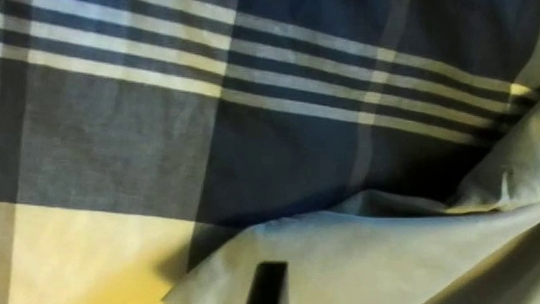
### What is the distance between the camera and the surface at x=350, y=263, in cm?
29.5 cm

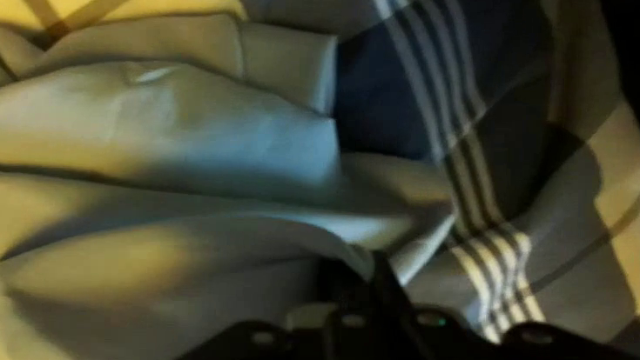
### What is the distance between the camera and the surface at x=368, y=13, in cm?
32.5 cm

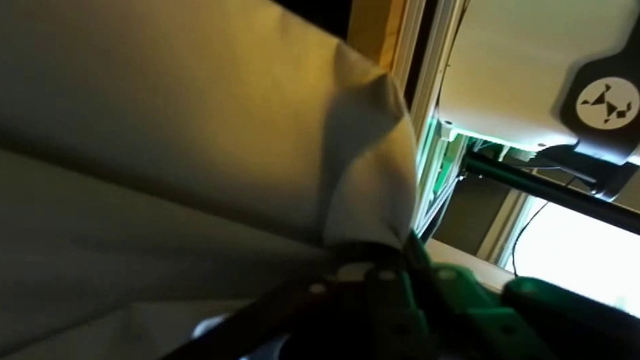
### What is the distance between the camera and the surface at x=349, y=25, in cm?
35.6 cm

